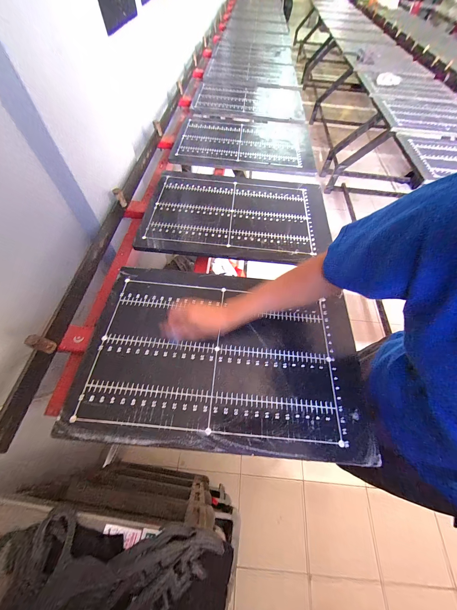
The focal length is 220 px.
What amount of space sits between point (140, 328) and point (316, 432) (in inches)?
16.86

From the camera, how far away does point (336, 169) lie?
7.504 feet

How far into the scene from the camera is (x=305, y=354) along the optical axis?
0.493 metres

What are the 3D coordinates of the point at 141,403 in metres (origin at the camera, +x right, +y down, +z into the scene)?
(-0.169, 0.191, 0.421)

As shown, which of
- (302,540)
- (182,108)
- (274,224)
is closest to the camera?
(274,224)

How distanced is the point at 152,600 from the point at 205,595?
0.102 metres

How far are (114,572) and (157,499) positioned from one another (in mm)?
252

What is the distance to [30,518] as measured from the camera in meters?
0.352

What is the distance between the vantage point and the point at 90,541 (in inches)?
13.35

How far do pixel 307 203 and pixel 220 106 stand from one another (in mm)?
915

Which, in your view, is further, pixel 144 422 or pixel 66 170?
pixel 66 170

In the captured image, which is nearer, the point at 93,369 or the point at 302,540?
the point at 93,369

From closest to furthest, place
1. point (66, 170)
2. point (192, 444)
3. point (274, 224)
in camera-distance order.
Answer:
point (192, 444), point (66, 170), point (274, 224)

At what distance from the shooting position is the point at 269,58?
1.650 metres

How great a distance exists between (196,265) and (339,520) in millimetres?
1485

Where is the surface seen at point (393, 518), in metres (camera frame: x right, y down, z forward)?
(0.861, 1.109, 1.132)

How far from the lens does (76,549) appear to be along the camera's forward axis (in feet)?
1.066

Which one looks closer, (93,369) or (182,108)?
(93,369)

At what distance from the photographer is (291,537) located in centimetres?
105.6

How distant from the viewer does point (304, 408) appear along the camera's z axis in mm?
435

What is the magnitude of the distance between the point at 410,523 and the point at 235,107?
2.441 meters

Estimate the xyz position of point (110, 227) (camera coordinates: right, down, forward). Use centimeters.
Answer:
(-38.5, -25.4, 71.0)

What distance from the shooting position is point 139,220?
2.535 feet
